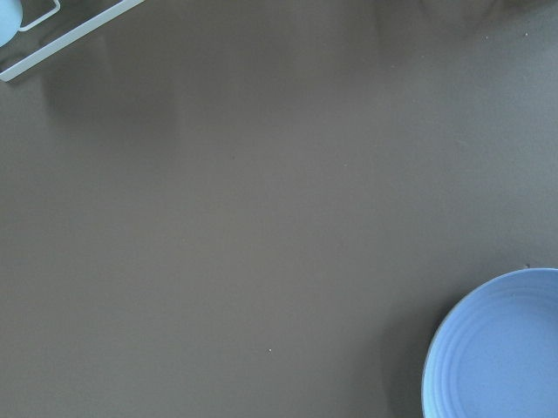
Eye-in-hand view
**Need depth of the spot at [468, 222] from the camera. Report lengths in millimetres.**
394 millimetres

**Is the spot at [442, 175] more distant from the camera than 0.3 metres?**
yes

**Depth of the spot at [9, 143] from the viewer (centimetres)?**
38.1 centimetres

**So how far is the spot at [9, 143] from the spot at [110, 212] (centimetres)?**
11.5 centimetres

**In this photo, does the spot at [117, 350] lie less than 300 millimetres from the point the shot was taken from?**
no

